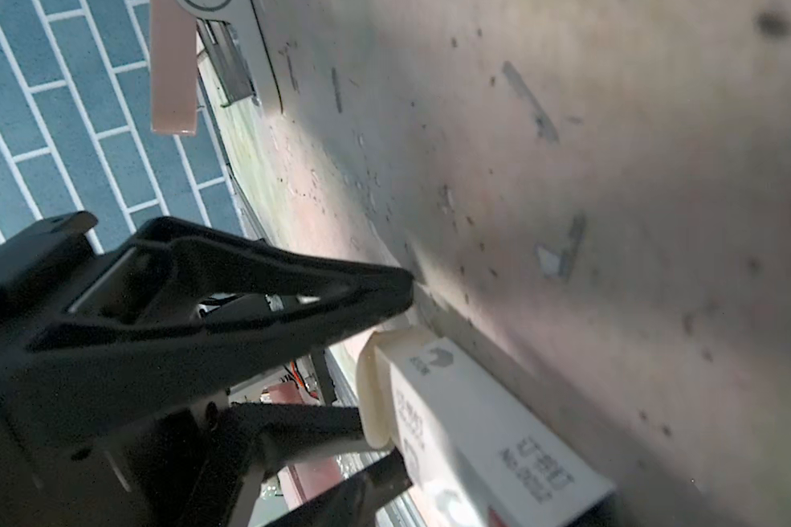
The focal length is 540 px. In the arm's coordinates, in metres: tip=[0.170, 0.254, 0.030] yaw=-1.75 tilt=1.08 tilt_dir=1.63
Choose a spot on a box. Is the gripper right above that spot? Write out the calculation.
Box: at (497, 463)
Where the gripper would land: (460, 496)
Gap right in the picture ≈ 0.003 m
Gap up in the picture ≈ 0.011 m
Picture right, in the arm's axes = (cos(yaw), sin(yaw)) = (cos(-1.75), sin(-1.75)) = (-0.178, -0.984)
Picture up, in the arm's axes = (-sin(yaw), cos(yaw)) = (0.984, -0.178)
Move = gap right · picture right + gap up · picture up = 0.003 · (-0.178, -0.984) + 0.011 · (0.984, -0.178) = (0.010, -0.005) m
Goal = tip + move = (0.170, 0.254) + (0.010, -0.005) = (0.180, 0.249) m
Distance to move = √(0.010² + (-0.005)²) = 0.011 m
Lined up (within 0.02 m)? 0.011 < 0.02, so yes
